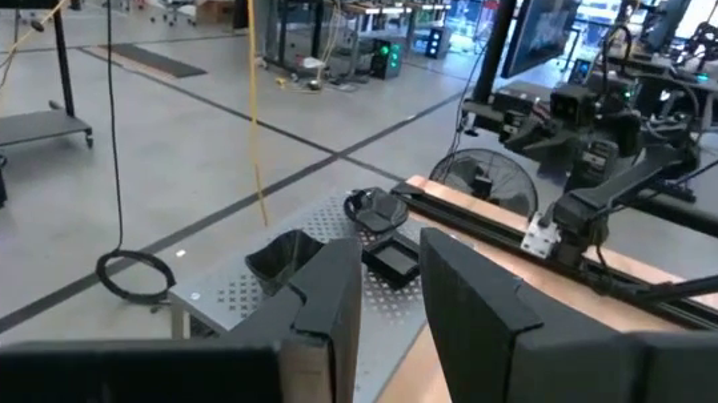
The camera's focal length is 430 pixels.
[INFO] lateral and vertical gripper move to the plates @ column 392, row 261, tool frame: Right by 0.043 metres; down by 0.219 metres.
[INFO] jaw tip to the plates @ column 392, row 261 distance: 0.406 metres.
